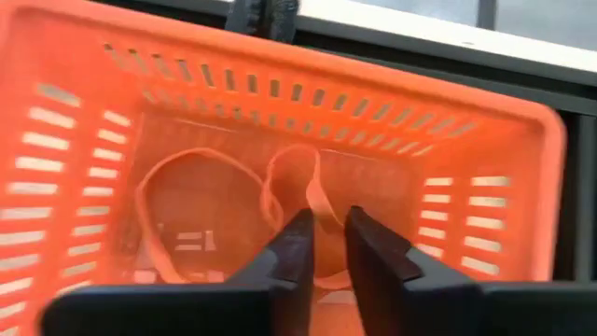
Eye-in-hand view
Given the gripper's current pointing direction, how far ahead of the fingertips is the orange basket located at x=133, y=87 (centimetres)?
I'd say 1.7 centimetres.

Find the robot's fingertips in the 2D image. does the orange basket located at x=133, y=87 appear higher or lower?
The orange basket located at x=133, y=87 is higher in the 2D image.

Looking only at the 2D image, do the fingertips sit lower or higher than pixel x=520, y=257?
In the 2D image, the fingertips appear higher than pixel x=520, y=257.

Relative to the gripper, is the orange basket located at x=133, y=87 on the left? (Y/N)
Y

